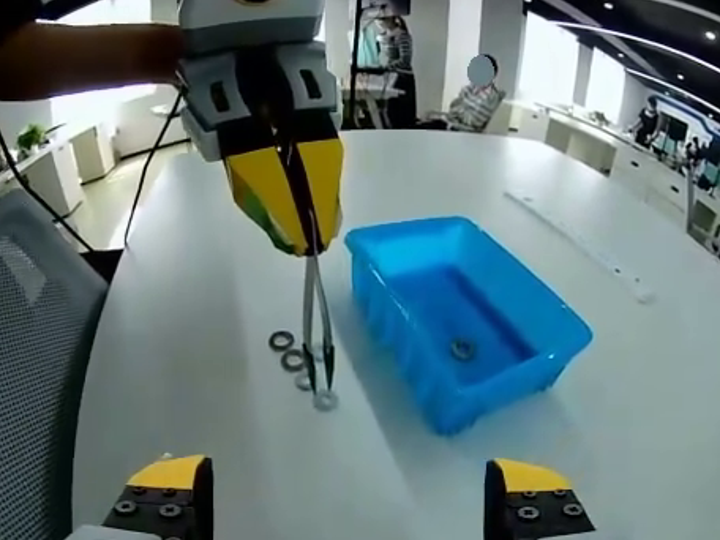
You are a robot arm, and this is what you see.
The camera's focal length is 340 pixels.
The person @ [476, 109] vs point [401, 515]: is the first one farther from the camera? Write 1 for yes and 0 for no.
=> 1
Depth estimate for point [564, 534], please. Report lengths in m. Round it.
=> 0.07m
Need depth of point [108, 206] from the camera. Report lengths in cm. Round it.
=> 234cm
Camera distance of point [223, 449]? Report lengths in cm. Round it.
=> 16cm
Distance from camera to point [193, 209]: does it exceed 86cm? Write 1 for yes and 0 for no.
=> 0
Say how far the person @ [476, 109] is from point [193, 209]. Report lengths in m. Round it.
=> 2.08m
